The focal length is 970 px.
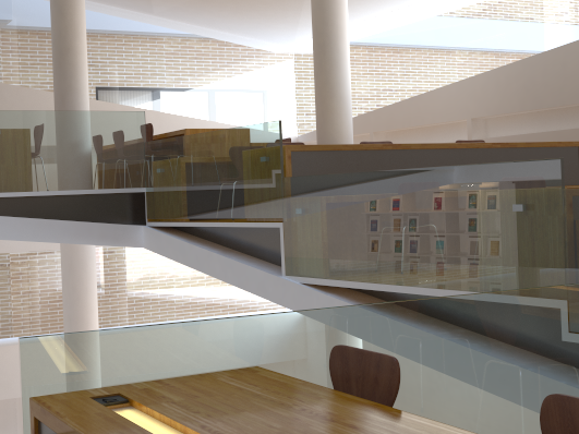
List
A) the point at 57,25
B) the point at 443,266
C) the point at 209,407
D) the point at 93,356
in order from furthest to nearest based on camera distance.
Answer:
the point at 57,25 → the point at 443,266 → the point at 93,356 → the point at 209,407

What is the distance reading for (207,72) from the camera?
15137 millimetres

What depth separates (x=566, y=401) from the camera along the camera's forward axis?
2.18 m

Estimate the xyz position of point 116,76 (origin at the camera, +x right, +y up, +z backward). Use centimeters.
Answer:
(-258, 209, -1444)

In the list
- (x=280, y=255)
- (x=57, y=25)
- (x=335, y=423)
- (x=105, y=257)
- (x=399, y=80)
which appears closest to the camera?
(x=335, y=423)

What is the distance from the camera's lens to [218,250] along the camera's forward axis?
8636mm

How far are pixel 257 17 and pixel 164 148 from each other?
528cm

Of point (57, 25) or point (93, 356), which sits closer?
point (93, 356)

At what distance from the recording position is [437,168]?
6.02m

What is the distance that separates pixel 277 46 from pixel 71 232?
284 inches

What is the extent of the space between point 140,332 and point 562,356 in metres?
1.72

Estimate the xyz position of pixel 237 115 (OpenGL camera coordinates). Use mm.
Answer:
(-830, 1623, -15376)

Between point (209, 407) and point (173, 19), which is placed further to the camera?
point (173, 19)

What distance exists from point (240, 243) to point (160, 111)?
6.34 meters

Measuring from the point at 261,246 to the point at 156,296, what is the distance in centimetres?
671

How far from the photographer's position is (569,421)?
85.5 inches

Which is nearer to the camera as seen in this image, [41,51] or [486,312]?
[486,312]

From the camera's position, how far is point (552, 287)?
12.5 feet

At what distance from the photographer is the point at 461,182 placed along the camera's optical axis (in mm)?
5837

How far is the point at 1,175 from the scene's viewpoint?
907 centimetres

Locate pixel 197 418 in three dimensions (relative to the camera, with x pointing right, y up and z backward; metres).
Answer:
(-0.24, -0.52, -2.54)

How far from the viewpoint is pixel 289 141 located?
11.4 meters

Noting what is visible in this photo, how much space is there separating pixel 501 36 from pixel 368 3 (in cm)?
215
